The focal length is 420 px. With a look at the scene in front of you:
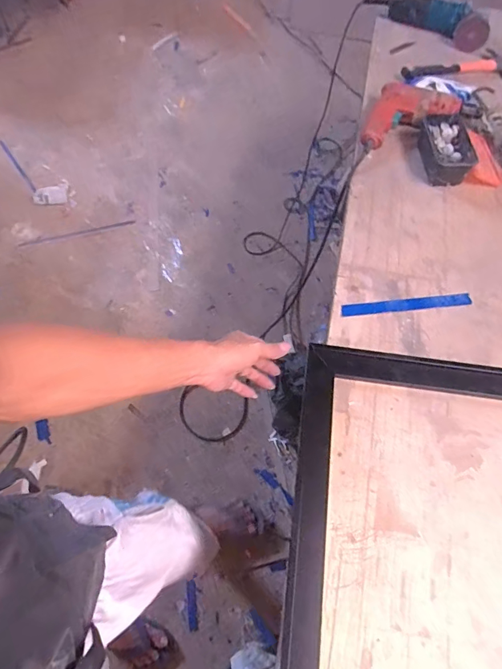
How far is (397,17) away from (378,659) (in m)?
1.277

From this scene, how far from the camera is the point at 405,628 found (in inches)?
19.94

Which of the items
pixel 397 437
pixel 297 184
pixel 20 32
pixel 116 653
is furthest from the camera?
pixel 20 32

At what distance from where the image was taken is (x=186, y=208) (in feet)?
5.795

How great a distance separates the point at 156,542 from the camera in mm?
595

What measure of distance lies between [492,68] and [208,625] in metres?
1.562

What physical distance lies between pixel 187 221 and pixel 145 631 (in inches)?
55.38

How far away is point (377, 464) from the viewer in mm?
589

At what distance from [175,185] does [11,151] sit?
74.7 cm

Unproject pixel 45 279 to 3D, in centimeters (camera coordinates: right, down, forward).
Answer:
(-79.7, -21.3, 163.1)

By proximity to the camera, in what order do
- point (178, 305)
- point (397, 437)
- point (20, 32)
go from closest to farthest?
point (397, 437) < point (178, 305) < point (20, 32)

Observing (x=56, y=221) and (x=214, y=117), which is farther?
(x=214, y=117)

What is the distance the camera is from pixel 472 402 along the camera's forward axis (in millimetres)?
627

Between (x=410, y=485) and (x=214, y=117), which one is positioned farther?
(x=214, y=117)

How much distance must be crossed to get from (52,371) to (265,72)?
2.172 metres

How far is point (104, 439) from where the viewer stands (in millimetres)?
1389

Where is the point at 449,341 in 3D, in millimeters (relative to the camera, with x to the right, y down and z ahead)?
(318, 11, 675)

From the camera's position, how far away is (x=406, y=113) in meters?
0.854

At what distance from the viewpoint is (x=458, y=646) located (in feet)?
1.646

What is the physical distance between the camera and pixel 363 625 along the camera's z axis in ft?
1.667

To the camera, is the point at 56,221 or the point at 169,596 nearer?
the point at 169,596

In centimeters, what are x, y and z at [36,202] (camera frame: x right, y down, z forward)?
(-91.3, -56.5, 179.5)

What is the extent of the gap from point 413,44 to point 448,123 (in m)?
0.335
